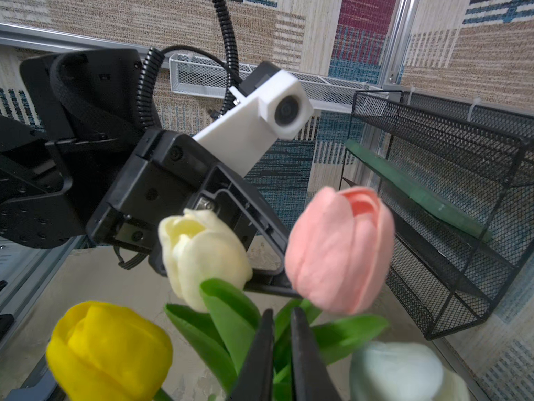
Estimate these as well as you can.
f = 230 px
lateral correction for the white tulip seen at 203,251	left
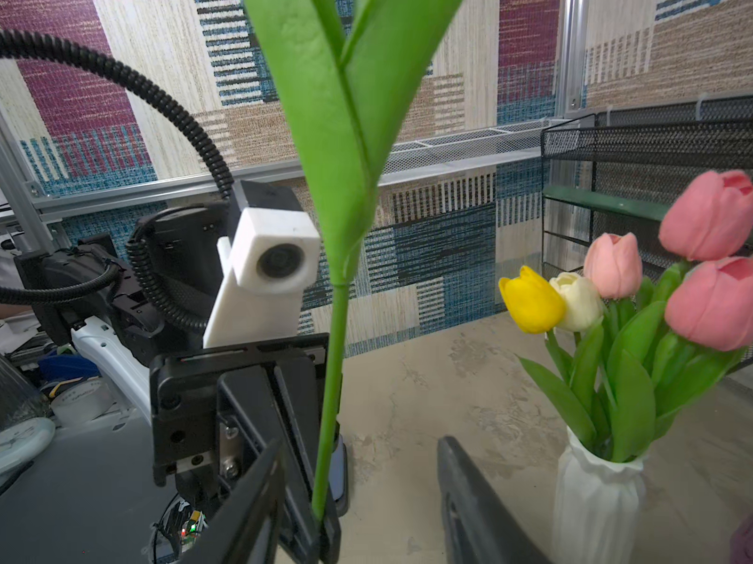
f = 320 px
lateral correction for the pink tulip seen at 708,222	right
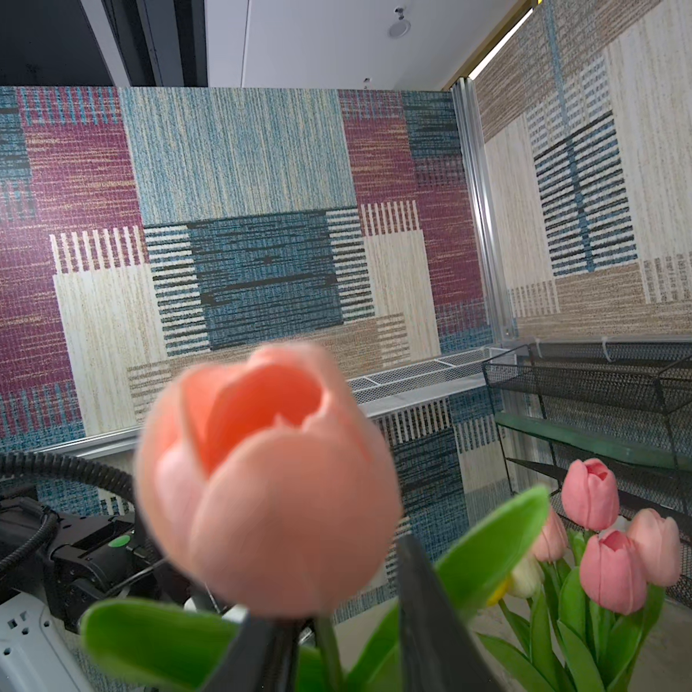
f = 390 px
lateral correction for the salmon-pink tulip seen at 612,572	right
